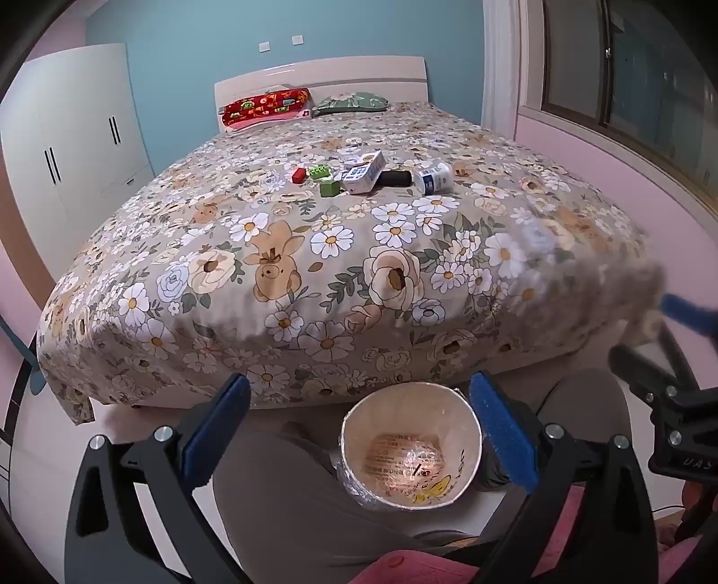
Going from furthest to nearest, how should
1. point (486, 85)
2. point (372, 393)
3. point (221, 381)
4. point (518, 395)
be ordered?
point (486, 85)
point (518, 395)
point (372, 393)
point (221, 381)

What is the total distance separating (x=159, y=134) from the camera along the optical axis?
5.598ft

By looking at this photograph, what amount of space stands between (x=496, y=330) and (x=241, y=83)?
97.41 inches

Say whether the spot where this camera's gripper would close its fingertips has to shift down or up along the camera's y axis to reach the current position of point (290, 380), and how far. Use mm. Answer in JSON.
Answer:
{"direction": "down", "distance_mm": 104}

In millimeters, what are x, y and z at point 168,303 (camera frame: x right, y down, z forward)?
(-292, 7, 338)

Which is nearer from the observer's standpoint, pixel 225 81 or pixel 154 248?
pixel 154 248

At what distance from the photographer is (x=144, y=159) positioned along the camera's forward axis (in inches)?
69.95

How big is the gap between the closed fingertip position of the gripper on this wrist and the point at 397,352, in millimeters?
320

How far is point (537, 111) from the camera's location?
4.391 ft

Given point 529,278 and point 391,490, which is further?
point 391,490

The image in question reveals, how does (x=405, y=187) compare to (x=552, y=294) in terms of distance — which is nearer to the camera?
(x=552, y=294)

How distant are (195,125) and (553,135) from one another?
2857 millimetres

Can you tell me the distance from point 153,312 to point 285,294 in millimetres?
221

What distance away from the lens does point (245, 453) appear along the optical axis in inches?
10.33

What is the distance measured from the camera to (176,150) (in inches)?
73.60

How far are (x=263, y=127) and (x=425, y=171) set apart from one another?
162.4 cm

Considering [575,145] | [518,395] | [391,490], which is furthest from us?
[575,145]

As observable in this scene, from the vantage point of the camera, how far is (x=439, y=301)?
0.387 meters

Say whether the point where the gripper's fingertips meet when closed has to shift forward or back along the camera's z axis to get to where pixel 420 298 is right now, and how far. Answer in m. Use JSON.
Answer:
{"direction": "forward", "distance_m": 0.254}

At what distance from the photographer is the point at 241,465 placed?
25.0 cm

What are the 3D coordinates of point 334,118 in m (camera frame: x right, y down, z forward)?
(-0.184, -1.153, 1.483)

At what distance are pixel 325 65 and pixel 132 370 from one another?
2.339 metres

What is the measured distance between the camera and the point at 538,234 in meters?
0.392

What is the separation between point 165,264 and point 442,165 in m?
0.541

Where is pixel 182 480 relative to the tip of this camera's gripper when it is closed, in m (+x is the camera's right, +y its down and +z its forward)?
(-0.051, 0.016, -0.078)

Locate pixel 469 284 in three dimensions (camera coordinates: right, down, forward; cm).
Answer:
(15.4, -2.1, 37.9)

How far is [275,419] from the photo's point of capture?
0.737 m
